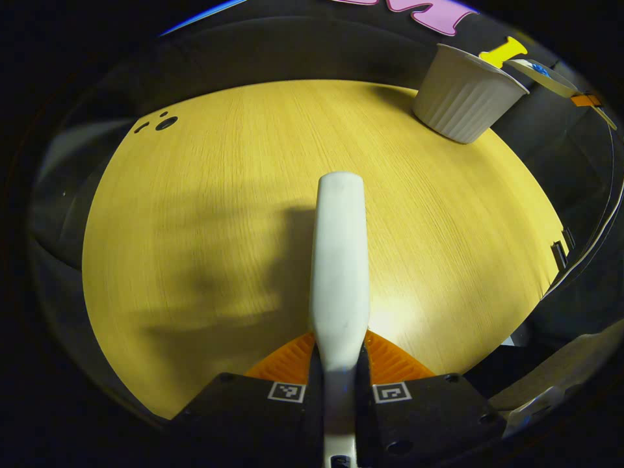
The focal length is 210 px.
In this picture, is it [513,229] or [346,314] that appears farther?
[513,229]

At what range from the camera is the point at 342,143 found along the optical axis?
0.765ft

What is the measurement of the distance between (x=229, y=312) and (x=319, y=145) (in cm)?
22.2

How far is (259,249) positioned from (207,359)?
12.8 cm

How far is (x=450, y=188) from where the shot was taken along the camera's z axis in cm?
23.1

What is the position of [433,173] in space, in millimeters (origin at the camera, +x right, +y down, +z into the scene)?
(162, -95, 236)

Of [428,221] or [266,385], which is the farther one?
[428,221]

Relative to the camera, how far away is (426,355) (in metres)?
0.150

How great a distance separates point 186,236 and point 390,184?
0.735ft

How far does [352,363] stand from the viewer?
8.9 centimetres

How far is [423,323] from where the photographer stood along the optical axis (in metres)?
0.163

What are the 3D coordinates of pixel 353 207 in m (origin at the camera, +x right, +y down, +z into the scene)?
(0.025, -0.018, 0.122)

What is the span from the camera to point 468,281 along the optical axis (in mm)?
181

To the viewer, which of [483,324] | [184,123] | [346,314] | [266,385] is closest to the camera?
[266,385]

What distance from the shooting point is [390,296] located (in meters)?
0.172

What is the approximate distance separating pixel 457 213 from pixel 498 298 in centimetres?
14.6

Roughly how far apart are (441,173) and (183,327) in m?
0.368

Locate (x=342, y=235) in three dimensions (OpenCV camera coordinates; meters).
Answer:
(0.017, 0.001, 0.113)

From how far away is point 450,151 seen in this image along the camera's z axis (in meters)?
0.265

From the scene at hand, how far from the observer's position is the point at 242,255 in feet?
0.570

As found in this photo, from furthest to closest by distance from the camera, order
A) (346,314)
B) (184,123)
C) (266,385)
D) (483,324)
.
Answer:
(184,123) > (483,324) > (346,314) > (266,385)

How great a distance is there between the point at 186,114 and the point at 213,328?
0.358m

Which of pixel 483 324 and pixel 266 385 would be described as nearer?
pixel 266 385
